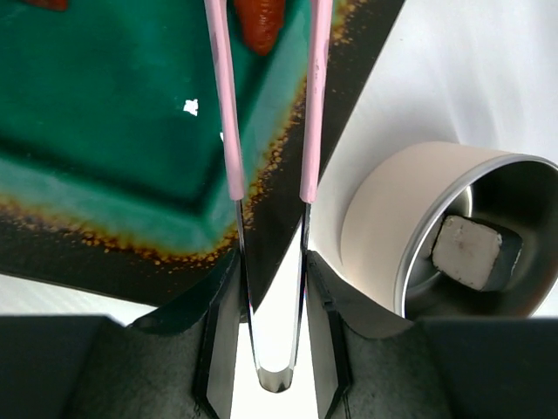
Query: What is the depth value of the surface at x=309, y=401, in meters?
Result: 0.250 m
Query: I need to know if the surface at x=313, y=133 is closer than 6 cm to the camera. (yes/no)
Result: no
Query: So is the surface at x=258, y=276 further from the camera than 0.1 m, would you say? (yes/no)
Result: yes
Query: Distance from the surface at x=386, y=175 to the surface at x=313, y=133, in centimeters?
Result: 7.4 cm
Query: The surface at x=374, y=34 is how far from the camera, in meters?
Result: 0.151 m
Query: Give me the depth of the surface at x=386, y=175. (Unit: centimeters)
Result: 18.4 cm
